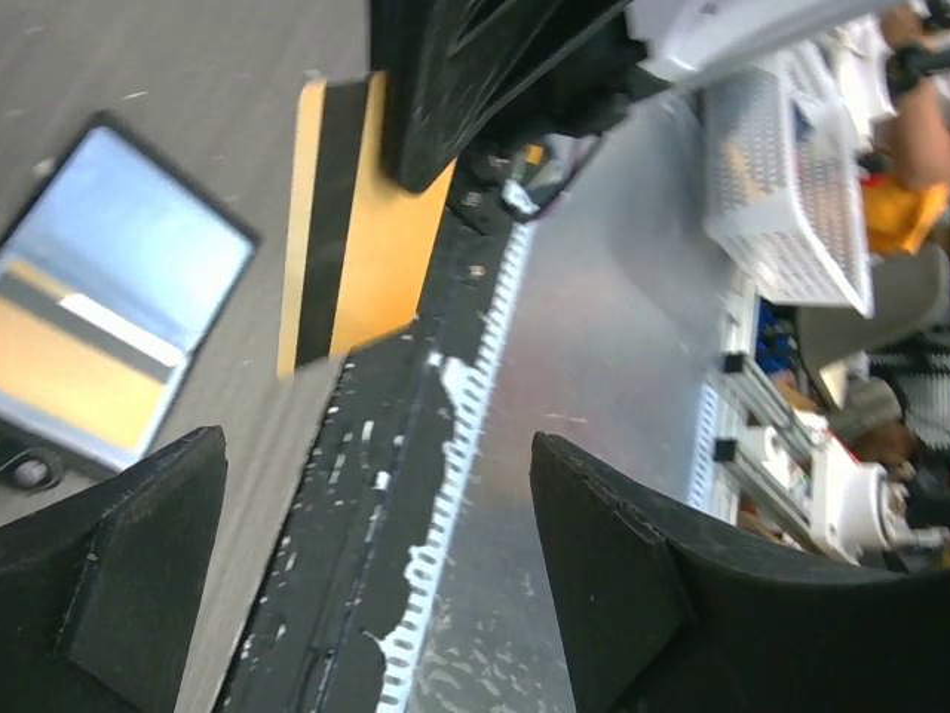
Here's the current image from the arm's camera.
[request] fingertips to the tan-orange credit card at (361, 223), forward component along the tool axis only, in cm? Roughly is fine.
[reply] around 5 cm
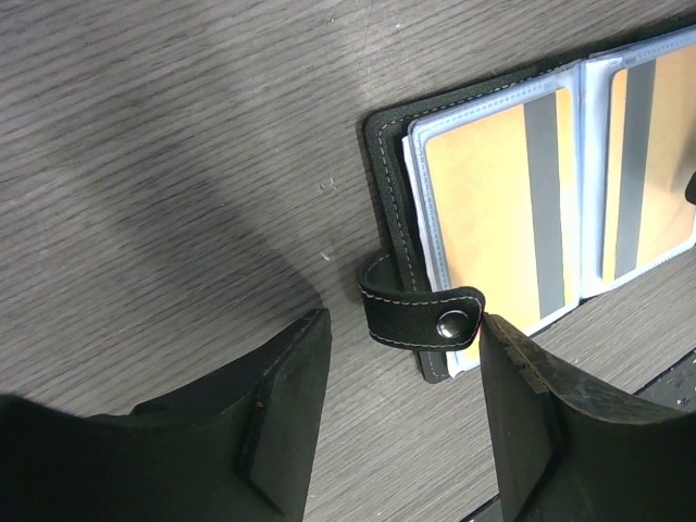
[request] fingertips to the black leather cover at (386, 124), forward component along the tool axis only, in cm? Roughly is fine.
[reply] around 3 cm
